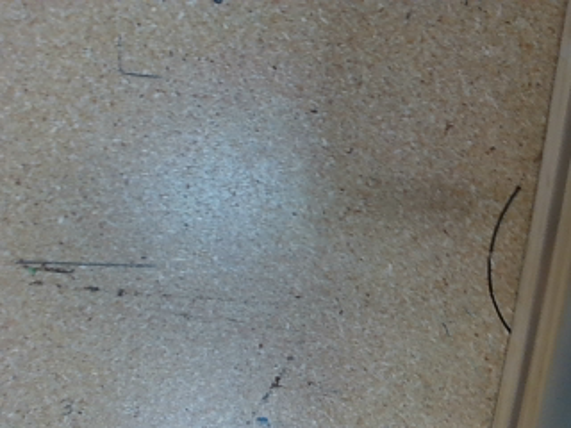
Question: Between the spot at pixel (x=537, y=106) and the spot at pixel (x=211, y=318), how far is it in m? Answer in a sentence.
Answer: The Euclidean distance from the spot at pixel (x=211, y=318) to the spot at pixel (x=537, y=106) measures 0.175 m.

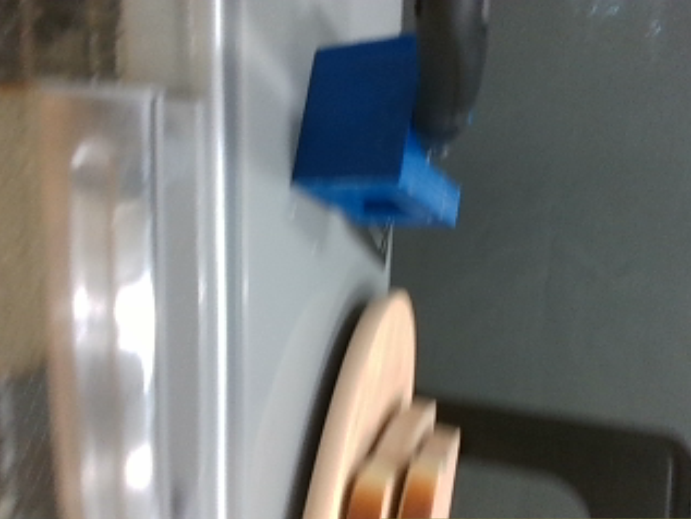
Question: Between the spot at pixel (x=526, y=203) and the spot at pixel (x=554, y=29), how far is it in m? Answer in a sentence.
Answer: The Euclidean distance from the spot at pixel (x=554, y=29) to the spot at pixel (x=526, y=203) measures 0.119 m.

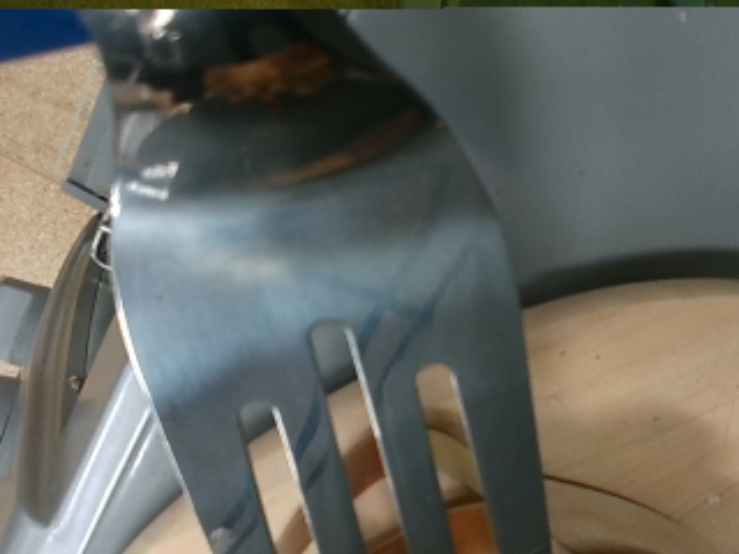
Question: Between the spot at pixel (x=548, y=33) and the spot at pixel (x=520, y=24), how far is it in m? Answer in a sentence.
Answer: The Euclidean distance from the spot at pixel (x=520, y=24) to the spot at pixel (x=548, y=33) measures 0.005 m.

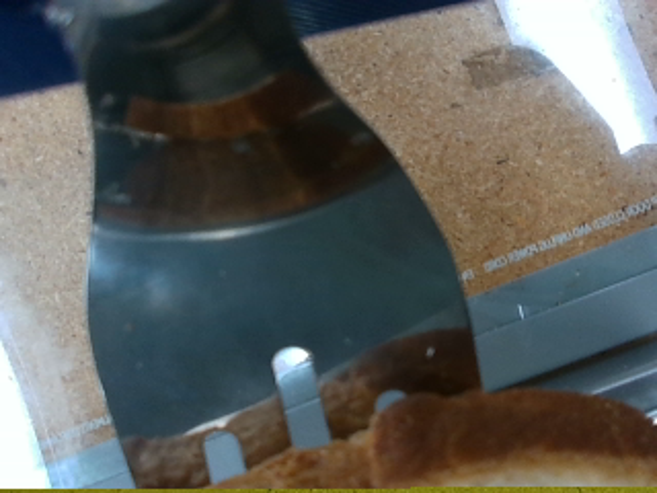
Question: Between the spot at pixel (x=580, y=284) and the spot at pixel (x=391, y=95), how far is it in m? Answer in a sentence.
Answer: The Euclidean distance from the spot at pixel (x=391, y=95) to the spot at pixel (x=580, y=284) measures 0.097 m.

